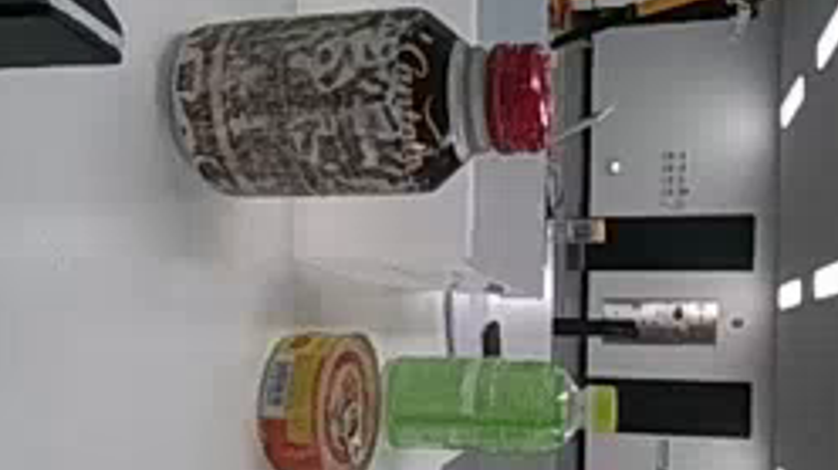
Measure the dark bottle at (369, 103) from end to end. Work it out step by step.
Actual size ≈ 13.3 cm
Opposite edges: (174, 103), (549, 103)
Apparent size = 549 - 174 = 375 px
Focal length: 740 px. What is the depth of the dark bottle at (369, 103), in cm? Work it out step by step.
Depth = focal length × actual size / apparent size = 740 × 13.3 / 375 = 26.2 cm
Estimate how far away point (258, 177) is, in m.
0.270
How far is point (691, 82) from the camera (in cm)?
630.4
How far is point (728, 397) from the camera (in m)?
6.359
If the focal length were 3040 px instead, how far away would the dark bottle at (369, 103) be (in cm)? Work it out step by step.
Depth = focal length × actual size / apparent size = 3040 × 13.3 / 375 = 107.8 cm
